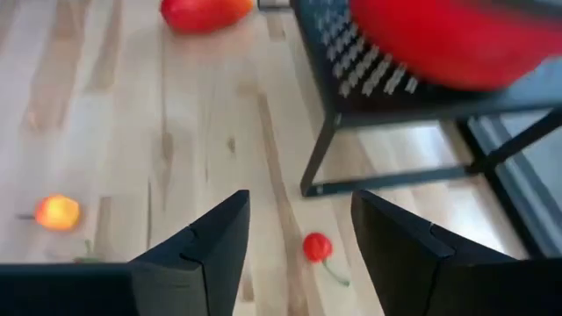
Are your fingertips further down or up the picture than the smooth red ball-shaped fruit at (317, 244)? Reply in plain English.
In the picture, the fingertips appear further up.
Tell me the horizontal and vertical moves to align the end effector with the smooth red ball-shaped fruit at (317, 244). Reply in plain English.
The move is 0.9 inches right and 4.0 inches down.
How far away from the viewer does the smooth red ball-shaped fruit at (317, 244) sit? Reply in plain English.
Its depth is about 9.7 inches.
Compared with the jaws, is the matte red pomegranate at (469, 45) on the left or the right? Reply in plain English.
Right, that's it.
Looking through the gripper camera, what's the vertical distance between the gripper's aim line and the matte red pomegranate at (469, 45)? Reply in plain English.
Nudge it 2.3 inches up.
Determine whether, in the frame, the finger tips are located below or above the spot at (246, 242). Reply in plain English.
In the frame, the finger tips are above the spot at (246, 242).
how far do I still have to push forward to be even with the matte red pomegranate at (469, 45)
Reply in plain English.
2.2 inches in the pointing direction.
